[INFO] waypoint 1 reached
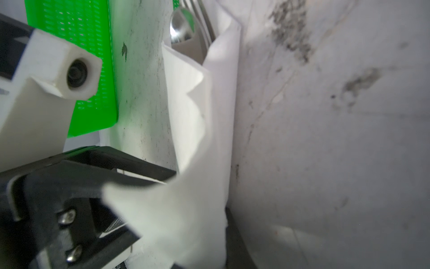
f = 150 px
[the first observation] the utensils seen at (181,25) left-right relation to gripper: Left
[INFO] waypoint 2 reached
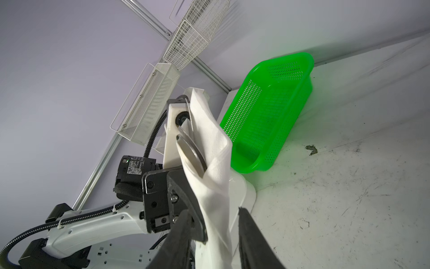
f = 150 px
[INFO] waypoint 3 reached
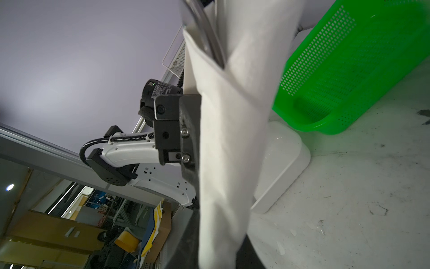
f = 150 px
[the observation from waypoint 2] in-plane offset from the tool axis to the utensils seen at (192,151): 0.015 meters to the left; 0.019 meters up
